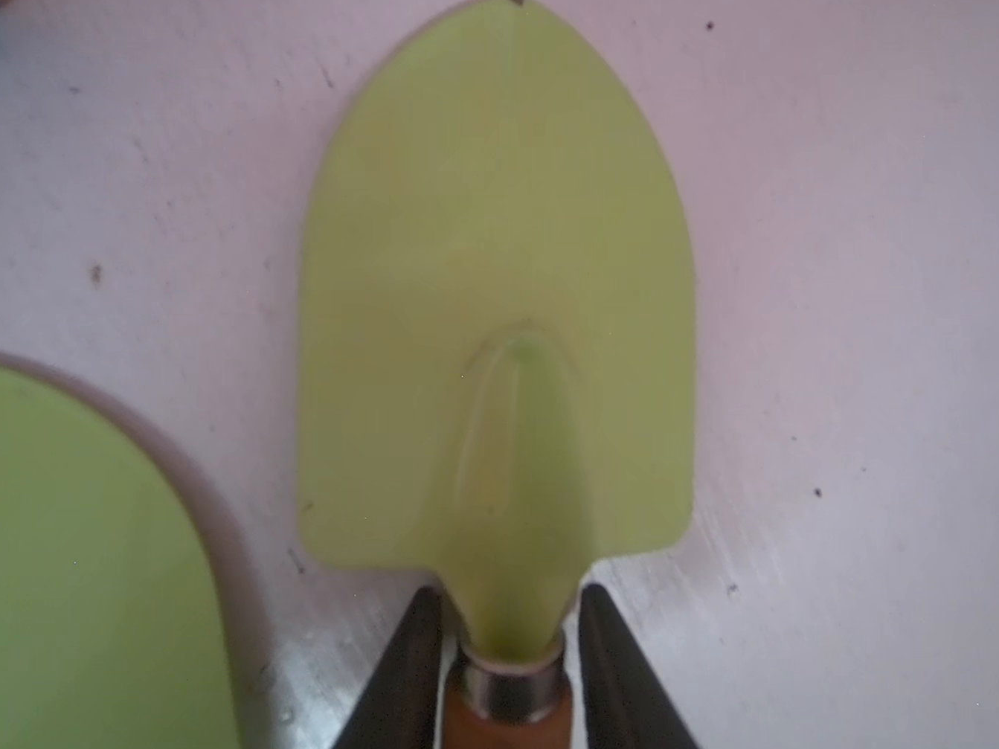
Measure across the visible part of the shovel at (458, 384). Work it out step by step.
Physical size ≈ 7.5 cm
Endpoints: (298, 384), (693, 384)
Size in the image = 693 − 298 = 395 px
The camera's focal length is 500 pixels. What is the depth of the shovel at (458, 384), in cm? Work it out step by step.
Depth = focal length × physical size ÷ size in the image = 500 × 7.5 ÷ 395 = 9.5 cm
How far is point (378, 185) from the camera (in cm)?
8.7
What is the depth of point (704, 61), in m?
0.100
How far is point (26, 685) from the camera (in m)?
0.086
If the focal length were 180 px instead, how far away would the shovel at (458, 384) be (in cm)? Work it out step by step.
Depth = focal length × physical size ÷ size in the image = 180 × 7.5 ÷ 395 = 3.4 cm
